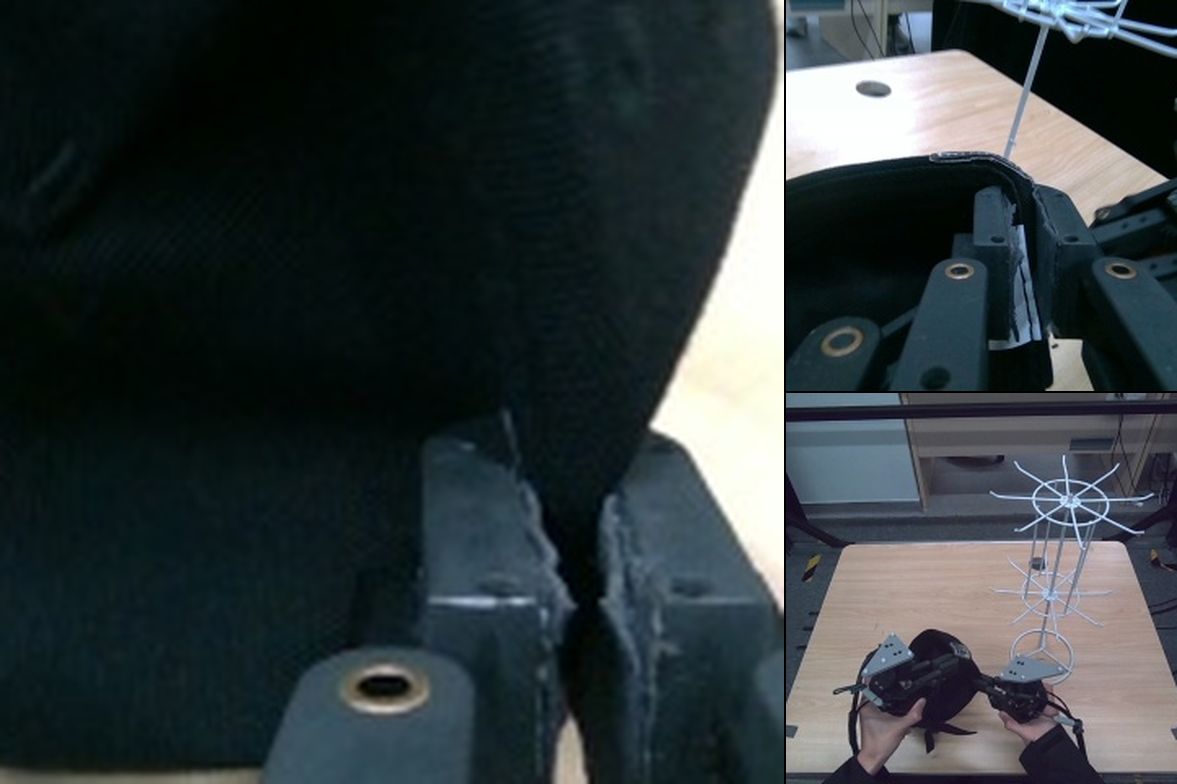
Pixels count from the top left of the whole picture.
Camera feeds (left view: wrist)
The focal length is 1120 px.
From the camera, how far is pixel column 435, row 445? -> About 10.7 cm.
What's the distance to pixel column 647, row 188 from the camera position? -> Approximately 9.1 cm.
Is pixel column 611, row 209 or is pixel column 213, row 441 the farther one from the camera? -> Pixel column 213, row 441, it's more distant.
